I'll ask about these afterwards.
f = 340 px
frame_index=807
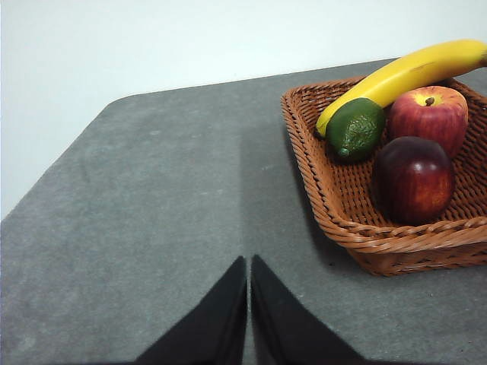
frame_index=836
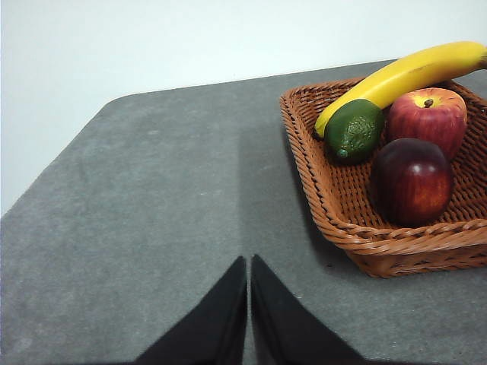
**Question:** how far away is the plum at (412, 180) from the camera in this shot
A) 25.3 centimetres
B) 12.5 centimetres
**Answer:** A)

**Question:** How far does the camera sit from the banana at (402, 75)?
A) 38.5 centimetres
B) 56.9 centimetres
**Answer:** A)

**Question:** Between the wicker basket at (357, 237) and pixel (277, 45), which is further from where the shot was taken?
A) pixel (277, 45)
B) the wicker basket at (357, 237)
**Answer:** A)

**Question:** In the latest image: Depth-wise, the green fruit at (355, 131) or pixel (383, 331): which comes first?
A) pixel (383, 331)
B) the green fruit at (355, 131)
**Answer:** A)

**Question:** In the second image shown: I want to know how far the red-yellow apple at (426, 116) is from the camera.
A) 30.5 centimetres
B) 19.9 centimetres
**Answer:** A)

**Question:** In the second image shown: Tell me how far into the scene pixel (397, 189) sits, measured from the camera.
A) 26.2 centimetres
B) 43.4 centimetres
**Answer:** A)

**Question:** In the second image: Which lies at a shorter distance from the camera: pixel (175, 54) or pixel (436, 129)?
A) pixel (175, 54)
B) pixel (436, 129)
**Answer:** B)

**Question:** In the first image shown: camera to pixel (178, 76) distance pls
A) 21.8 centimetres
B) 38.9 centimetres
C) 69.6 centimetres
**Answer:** C)

